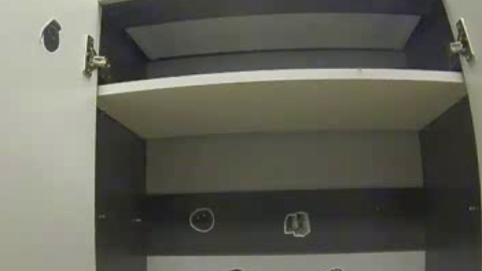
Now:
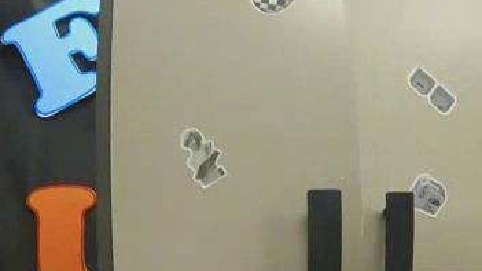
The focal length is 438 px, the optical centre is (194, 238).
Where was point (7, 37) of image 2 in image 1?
hidden
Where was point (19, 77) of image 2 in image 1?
hidden
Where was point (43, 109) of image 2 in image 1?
hidden
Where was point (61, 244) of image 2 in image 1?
hidden
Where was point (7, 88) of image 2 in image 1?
hidden
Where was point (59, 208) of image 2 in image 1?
hidden
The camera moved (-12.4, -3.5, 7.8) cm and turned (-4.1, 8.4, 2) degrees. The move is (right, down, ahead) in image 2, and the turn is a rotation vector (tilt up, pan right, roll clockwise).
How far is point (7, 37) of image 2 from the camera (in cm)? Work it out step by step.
Match in image 1: hidden, so can't triangulate
Estimated depth ≈ 83.1 cm
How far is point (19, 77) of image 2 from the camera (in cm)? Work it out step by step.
Match in image 1: hidden, so can't triangulate
Estimated depth ≈ 83.6 cm
